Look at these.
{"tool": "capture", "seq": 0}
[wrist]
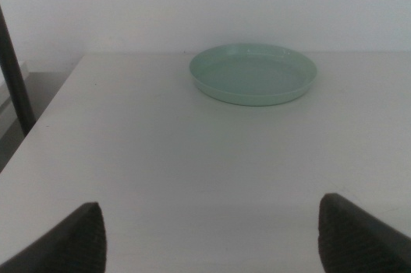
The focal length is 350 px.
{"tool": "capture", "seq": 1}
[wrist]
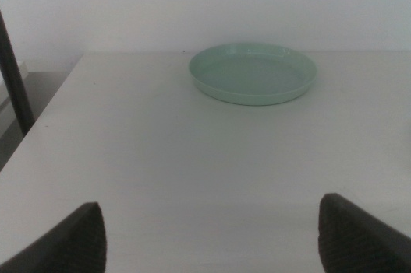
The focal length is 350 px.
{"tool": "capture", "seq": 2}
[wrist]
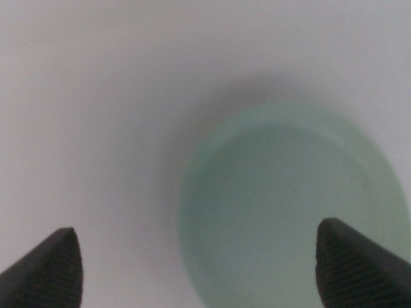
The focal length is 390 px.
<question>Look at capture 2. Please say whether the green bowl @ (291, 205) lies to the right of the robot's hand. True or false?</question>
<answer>True</answer>
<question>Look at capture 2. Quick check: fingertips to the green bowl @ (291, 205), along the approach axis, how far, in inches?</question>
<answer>7.3</answer>
